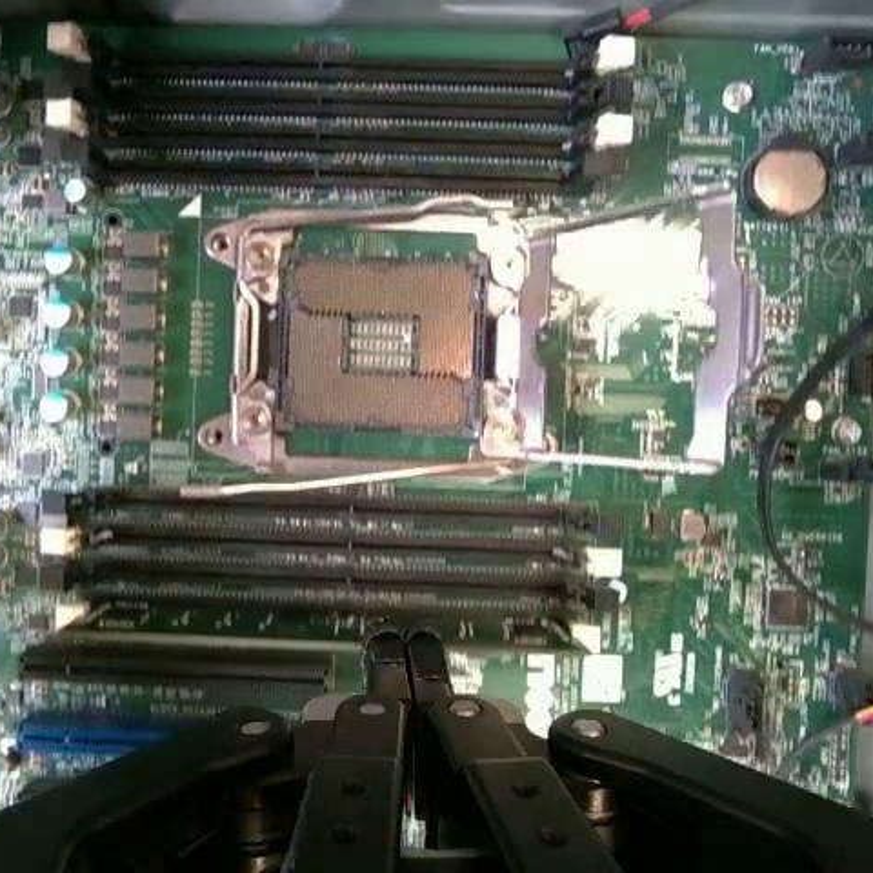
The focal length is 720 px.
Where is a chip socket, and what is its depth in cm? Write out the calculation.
Location: (379, 346)
Endpoints: (279, 343), (483, 348)
Size in pixels = √((483 − 279)² + (348 − 343)²) = 204 px
Actual size ≈ 5.8 cm
Depth = focal length × actual size ÷ size in pixels = 720 × 5.8 ÷ 204 = 20.5 cm
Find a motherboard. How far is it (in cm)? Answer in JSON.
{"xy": [330, 335], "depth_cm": 20.4}
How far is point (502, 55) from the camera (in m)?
0.201
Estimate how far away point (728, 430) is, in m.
0.147
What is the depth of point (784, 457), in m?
0.197
